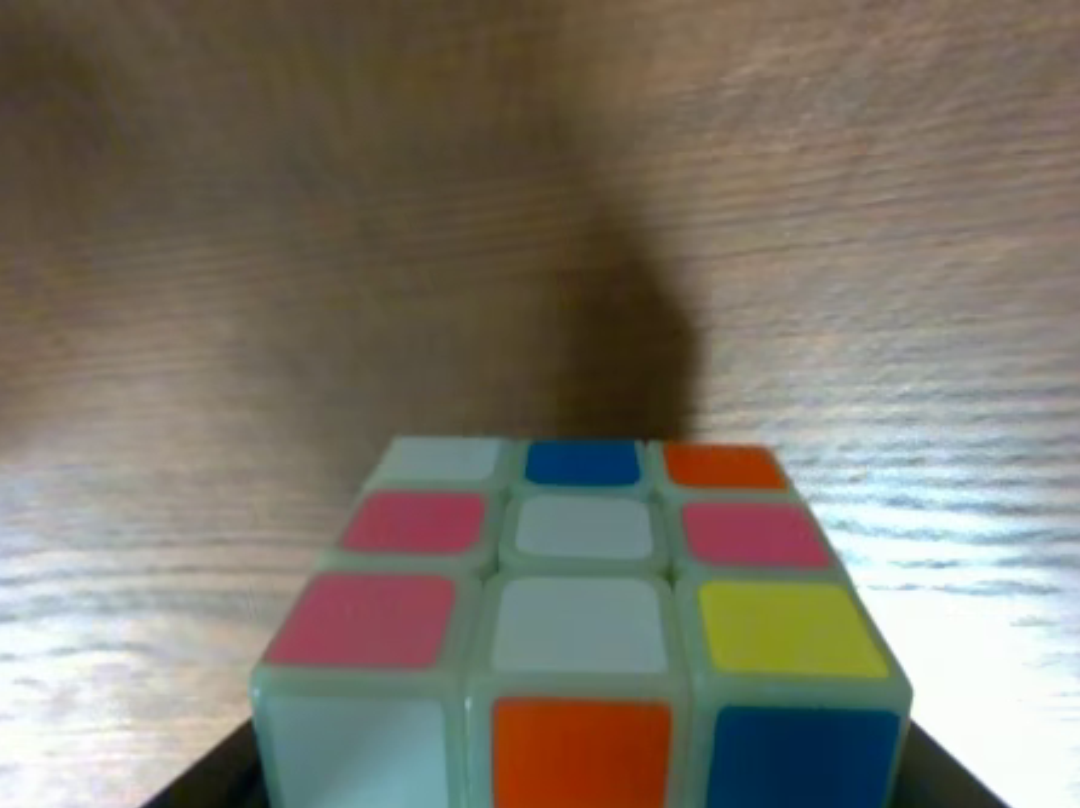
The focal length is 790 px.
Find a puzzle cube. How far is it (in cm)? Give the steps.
Position in the image: (575, 664)
Edge pixels: (470, 712), (686, 712)
Size in the image = 686 - 470 = 216 px
Real size ≈ 1.8 cm
Distance from the camera = focal length · real size / size in the image = 790 · 1.8 / 216 = 6.6 cm
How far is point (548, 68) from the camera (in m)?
0.12
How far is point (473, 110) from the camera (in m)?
0.12
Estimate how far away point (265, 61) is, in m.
0.12
